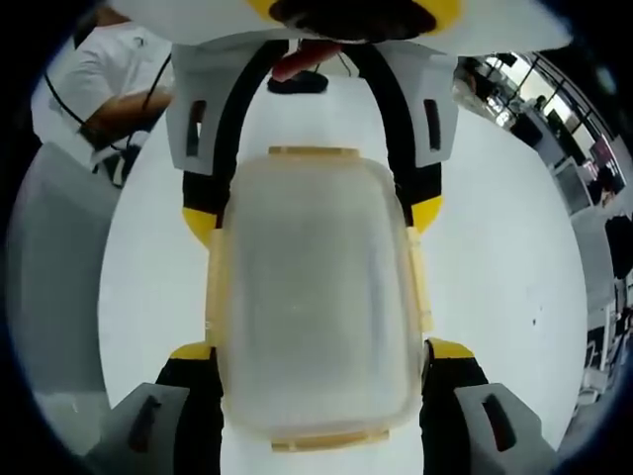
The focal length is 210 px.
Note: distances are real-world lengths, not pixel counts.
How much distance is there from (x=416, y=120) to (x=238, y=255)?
0.498ft

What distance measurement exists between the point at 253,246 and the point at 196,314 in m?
0.080

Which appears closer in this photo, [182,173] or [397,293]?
[397,293]

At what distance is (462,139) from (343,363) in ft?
1.338

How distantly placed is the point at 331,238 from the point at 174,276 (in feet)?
0.492

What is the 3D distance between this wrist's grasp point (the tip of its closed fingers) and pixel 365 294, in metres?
0.044

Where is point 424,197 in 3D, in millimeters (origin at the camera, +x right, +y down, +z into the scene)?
(58, -25, 103)

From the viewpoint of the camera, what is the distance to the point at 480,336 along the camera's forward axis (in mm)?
164

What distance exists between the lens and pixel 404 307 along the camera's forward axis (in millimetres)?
156

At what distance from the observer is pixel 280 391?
4.96 inches

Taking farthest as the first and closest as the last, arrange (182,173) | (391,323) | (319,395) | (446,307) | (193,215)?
(182,173) > (446,307) > (391,323) > (319,395) > (193,215)

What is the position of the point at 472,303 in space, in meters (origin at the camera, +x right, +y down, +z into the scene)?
(0.167, 0.065, 0.178)

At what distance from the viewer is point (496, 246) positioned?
8.21 inches

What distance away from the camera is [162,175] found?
19.7 centimetres

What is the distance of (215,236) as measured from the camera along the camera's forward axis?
0.122 metres

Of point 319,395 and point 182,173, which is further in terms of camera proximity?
point 182,173

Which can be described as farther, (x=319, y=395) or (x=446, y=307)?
(x=446, y=307)

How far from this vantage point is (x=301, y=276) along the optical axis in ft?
0.538

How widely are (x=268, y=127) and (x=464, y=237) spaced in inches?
10.96

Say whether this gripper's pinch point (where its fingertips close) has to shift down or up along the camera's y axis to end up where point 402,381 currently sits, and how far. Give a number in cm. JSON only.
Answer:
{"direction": "down", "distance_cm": 5.4}

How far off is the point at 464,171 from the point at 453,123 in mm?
251

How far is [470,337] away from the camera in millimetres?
163

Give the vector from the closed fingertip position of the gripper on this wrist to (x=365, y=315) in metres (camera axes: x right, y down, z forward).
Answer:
(0.025, 0.000, 0.026)

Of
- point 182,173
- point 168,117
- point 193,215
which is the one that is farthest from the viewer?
point 182,173

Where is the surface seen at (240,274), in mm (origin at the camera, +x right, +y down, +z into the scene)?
(-62, 24, 156)

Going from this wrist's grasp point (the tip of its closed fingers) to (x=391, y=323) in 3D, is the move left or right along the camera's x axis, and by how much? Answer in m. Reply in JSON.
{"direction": "right", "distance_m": 0.046}

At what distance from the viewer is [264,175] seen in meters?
0.190
